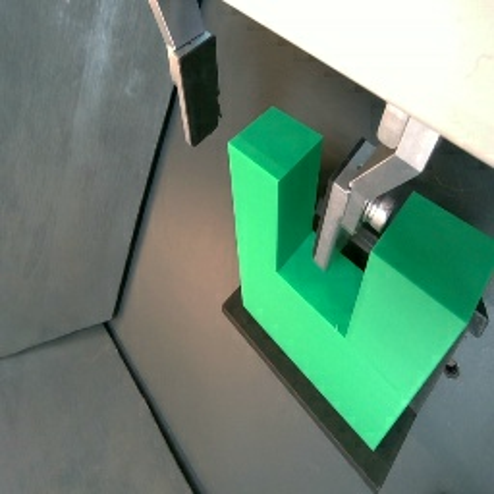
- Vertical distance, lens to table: 7.8 inches
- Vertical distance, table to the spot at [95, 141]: 1.9 inches
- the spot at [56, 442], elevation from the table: 2.6 inches
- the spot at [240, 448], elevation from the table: 0.0 inches
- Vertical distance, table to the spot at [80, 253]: 1.6 inches
